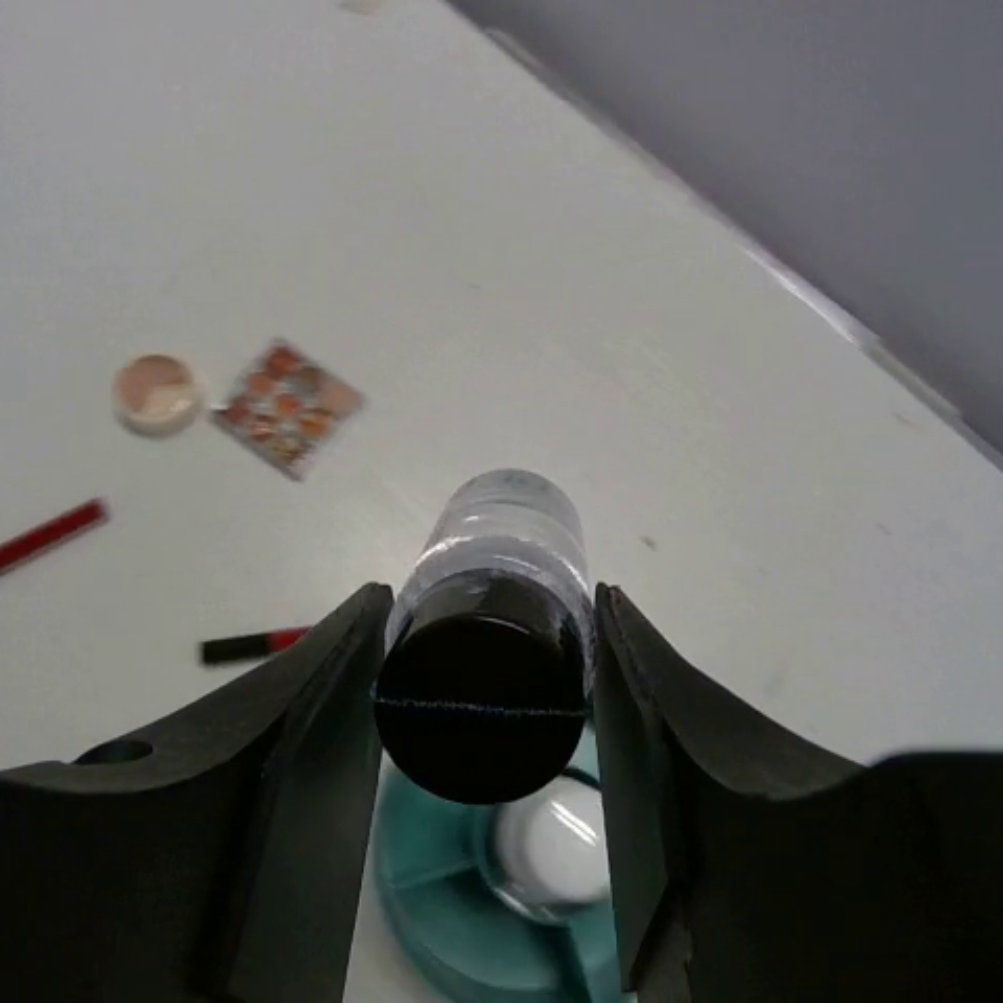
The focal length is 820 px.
The width across the round beige compact works out to 50 mm.
Of the dark cap seen at (479,688) and the round beige compact, the one in front from the camera's view is the dark cap.
The distance of the round beige compact seen at (159,395) from the dark cap seen at (479,688) is about 436 mm.
In reality, the dark cap seen at (479,688) is 29 mm wide.
